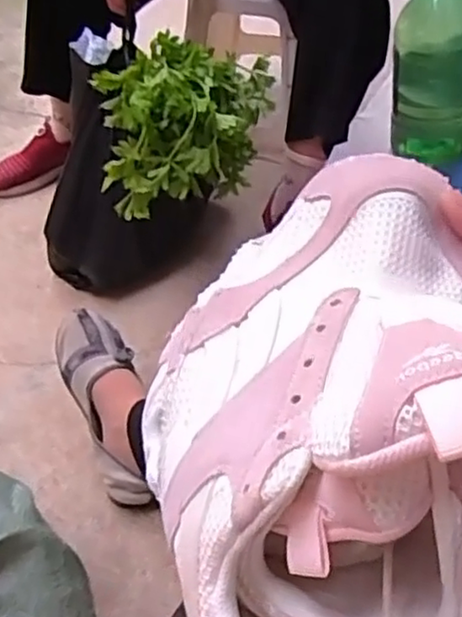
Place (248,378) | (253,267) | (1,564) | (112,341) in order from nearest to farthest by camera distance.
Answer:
1. (248,378)
2. (253,267)
3. (1,564)
4. (112,341)

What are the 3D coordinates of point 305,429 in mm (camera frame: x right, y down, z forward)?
(26, 42, 232)

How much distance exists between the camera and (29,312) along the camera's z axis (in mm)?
1038

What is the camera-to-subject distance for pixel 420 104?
4.046ft

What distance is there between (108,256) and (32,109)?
0.641 meters

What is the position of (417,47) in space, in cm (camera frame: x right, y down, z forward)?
(33.9, -47.0, 120.0)

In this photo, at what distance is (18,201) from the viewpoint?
4.073ft

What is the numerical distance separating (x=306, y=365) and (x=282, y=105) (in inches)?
44.68

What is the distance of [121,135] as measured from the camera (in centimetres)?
83.6

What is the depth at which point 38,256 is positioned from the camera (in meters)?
1.125

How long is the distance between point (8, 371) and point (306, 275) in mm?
729

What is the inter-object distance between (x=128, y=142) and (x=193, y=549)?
663mm

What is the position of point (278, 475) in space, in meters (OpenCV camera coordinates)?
(0.017, 0.057, 0.229)

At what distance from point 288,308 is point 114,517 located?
56.1cm

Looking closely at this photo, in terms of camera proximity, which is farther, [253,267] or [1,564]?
[1,564]

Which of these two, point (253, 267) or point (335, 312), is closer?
point (335, 312)

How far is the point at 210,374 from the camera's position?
0.284 meters

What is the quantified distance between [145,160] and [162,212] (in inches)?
11.09

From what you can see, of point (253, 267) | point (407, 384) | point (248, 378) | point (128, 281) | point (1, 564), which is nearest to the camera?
point (407, 384)

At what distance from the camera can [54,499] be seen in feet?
2.625

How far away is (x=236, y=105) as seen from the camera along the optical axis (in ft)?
2.924

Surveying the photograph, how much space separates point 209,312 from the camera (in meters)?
0.308

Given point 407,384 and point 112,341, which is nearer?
point 407,384
